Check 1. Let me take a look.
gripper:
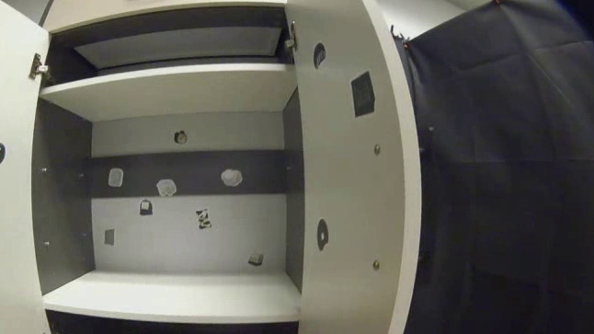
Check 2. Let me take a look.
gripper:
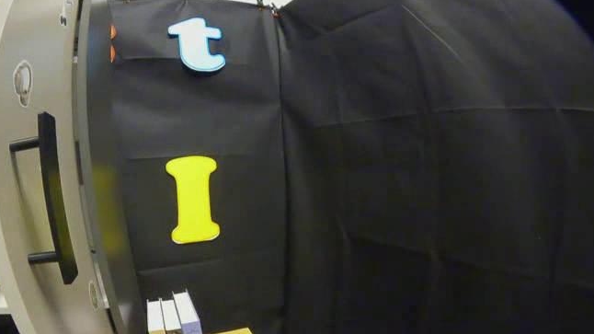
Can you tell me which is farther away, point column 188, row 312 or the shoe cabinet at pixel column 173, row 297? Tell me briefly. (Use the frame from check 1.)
The shoe cabinet at pixel column 173, row 297 is more distant.
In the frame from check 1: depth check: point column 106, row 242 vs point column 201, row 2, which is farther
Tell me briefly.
The farther one is point column 106, row 242.
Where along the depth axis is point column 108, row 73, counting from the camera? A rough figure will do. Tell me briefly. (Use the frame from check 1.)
The camera is 652 millimetres from point column 108, row 73.
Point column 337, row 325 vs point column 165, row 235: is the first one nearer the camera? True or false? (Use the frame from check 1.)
True
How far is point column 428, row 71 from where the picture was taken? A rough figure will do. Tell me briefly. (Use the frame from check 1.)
Roughly 1146 millimetres.
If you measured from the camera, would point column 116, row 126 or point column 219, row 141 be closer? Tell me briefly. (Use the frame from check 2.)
That would be point column 116, row 126.
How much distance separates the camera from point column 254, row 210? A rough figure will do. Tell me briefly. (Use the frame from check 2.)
Depth: 1051 millimetres.
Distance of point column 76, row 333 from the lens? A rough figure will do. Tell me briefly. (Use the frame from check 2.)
Around 187 millimetres.
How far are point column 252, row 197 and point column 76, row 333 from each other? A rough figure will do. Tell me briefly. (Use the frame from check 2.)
They're about 867 millimetres apart.
